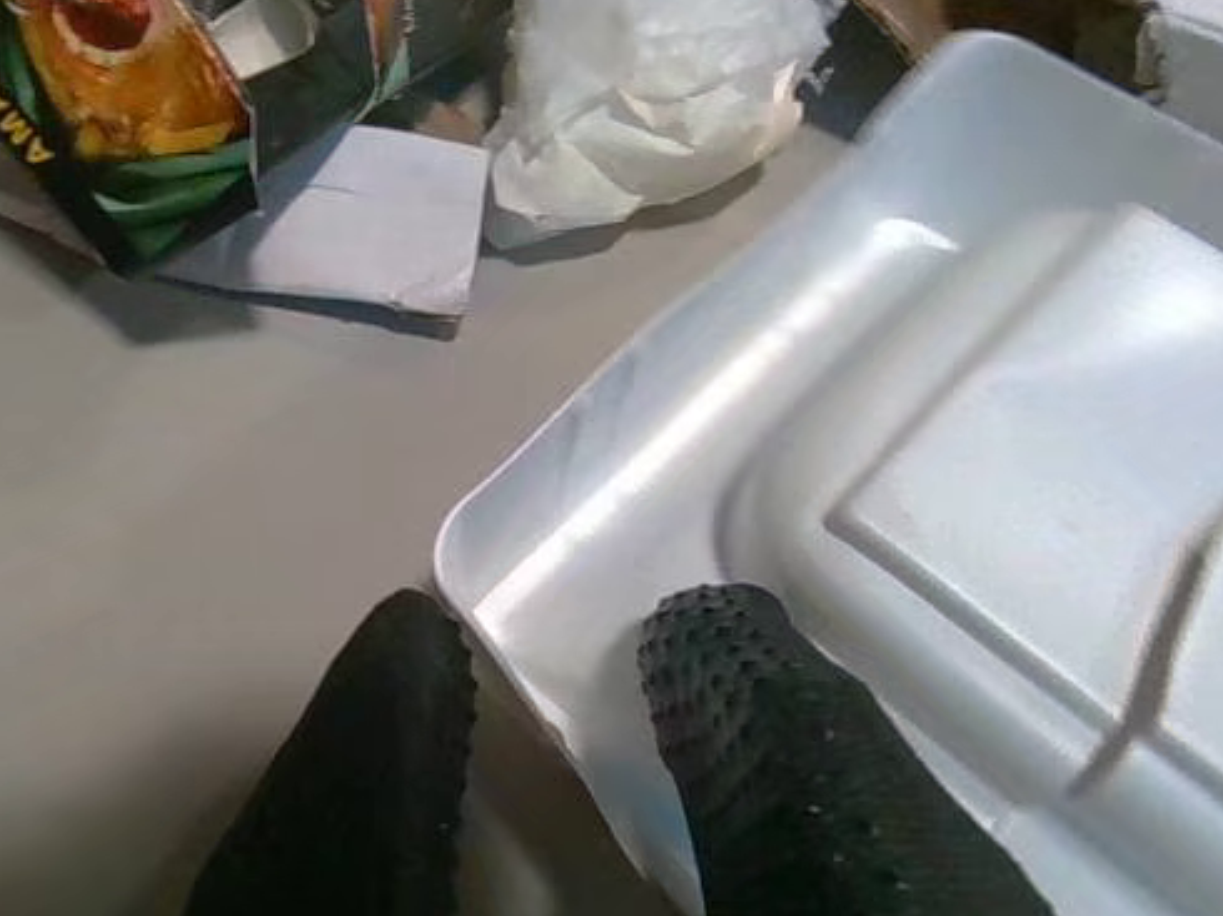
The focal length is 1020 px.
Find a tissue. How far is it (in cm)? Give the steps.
Pixel: (655, 76)
Edge pixels: (505, 104), (797, 104)
Size in pixels = 797 − 505 = 292 px
Actual size ≈ 4.8 cm
Depth = focal length × actual size / size in pixels = 1020 × 4.8 / 292 = 16.8 cm
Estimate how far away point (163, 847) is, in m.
0.12
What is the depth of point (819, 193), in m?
0.15
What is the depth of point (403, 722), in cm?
7.6
